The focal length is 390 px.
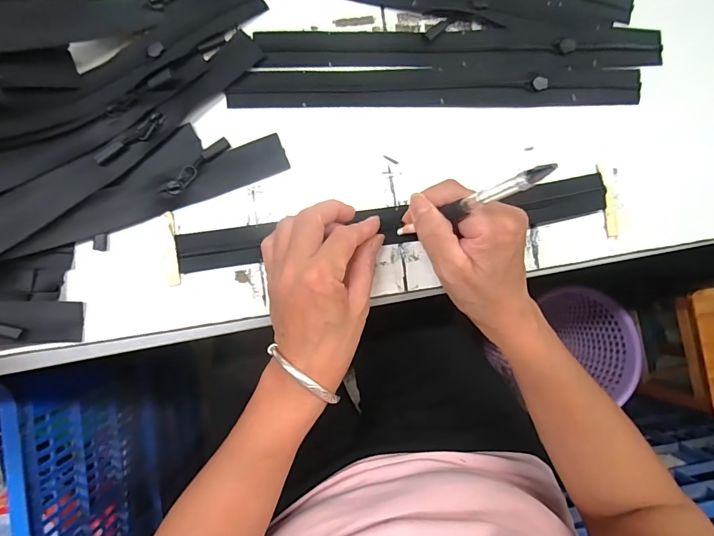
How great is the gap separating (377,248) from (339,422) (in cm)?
25.3

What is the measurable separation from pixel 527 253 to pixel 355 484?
0.825 ft

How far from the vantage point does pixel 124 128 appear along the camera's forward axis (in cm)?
30.6

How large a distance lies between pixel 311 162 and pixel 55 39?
206mm

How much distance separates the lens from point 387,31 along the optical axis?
333 millimetres

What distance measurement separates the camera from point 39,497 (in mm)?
458

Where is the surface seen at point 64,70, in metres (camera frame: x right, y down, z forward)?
(-0.221, -0.149, 0.296)

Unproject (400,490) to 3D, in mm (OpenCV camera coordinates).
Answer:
(37, 187, 329)

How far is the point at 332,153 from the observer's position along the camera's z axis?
324 mm

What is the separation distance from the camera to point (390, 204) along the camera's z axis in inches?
12.85

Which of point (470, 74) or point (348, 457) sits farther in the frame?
point (348, 457)

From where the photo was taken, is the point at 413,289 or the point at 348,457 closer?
the point at 413,289

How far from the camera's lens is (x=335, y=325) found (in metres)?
0.266

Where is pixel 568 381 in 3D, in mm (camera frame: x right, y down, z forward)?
(157, 85, 292)

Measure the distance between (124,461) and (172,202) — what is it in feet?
1.845

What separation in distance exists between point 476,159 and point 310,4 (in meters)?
0.191

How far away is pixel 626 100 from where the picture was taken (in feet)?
1.125

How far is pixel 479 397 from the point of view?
42.4 centimetres

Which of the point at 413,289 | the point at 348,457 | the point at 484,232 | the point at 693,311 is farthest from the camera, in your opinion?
the point at 693,311

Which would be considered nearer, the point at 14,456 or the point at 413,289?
the point at 413,289

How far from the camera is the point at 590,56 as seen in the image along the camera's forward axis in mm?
339

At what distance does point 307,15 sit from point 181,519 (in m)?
0.408

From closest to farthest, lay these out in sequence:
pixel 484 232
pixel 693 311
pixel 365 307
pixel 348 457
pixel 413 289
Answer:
1. pixel 484 232
2. pixel 365 307
3. pixel 413 289
4. pixel 348 457
5. pixel 693 311
